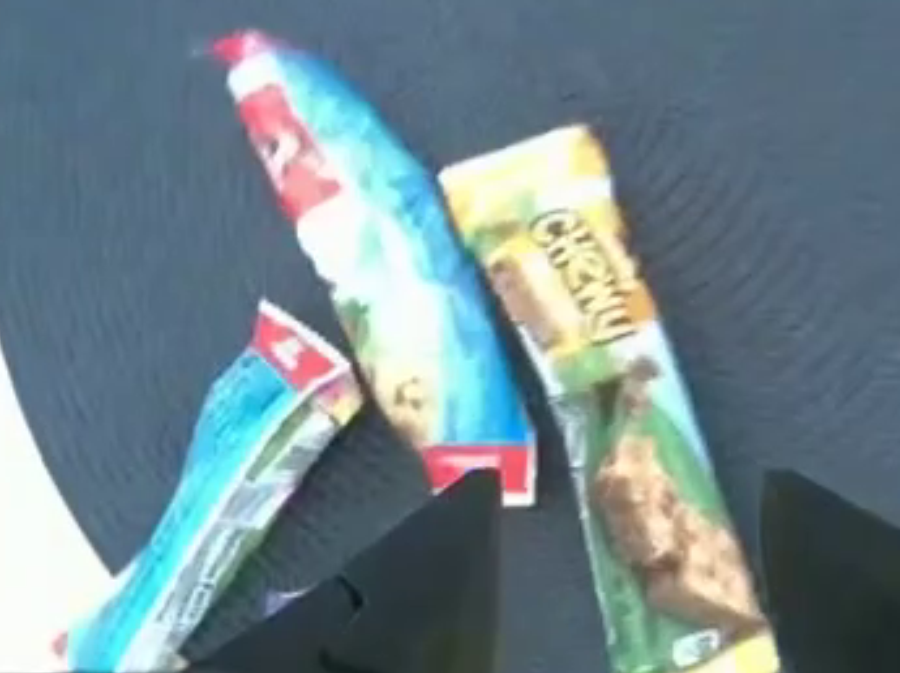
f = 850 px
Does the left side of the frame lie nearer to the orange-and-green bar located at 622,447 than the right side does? no
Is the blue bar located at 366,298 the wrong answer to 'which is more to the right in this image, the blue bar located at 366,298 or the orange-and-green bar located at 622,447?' yes
